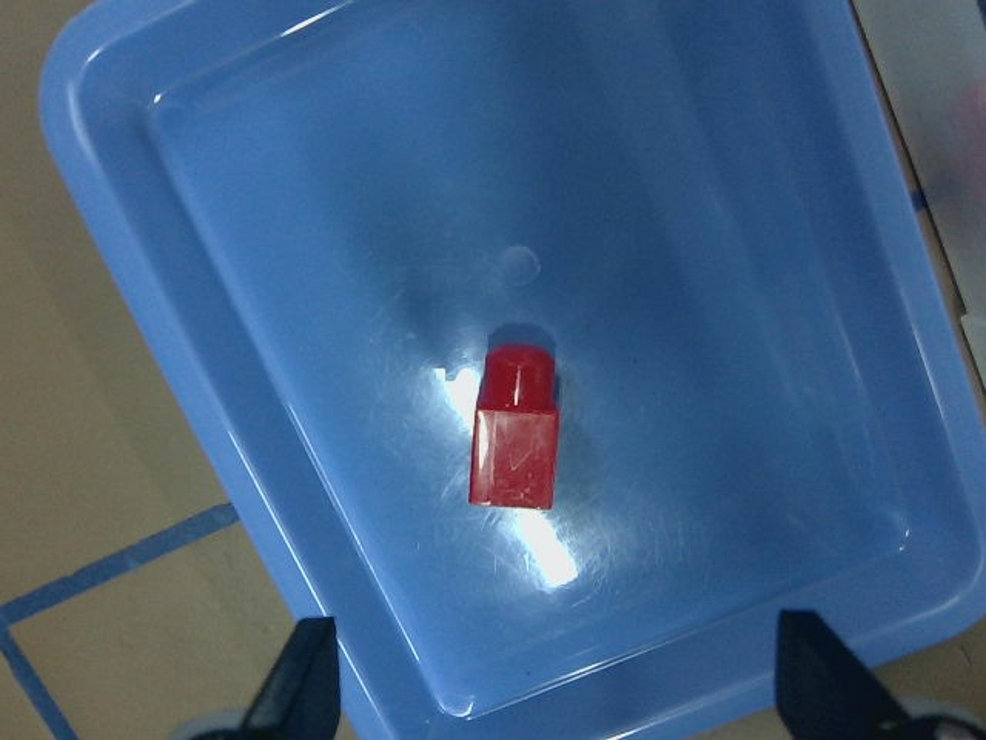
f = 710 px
Query: In the robot's wrist image, does the tool tip move up or down to aim at the red block located at (x=515, y=435)? Tell me briefly.
Result: Up, in the image.
Query: How far in front of the tool tip does the red block located at (x=515, y=435) sit along the gripper's axis, ignoring sideways offset? Tell me briefly.
Result: Still 9.9 centimetres.
